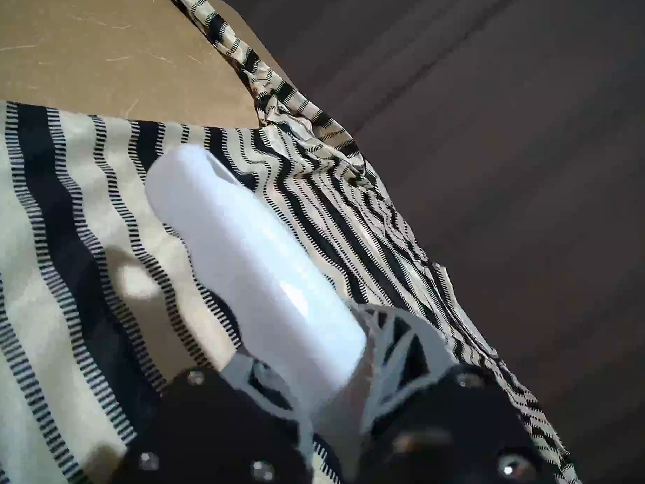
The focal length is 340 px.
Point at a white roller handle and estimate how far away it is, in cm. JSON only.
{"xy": [296, 323], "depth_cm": 8.7}
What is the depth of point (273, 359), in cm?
8.9
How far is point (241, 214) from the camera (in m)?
0.095
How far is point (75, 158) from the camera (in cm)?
12.4
